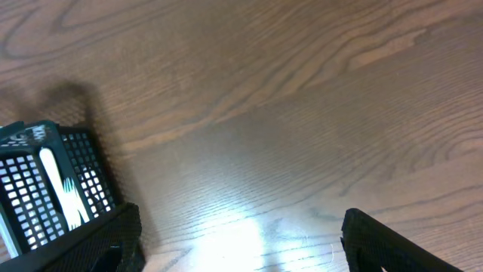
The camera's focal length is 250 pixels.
The gap between the jaw tips and the black basket near (x=32, y=220) is about 43.8 centimeters.
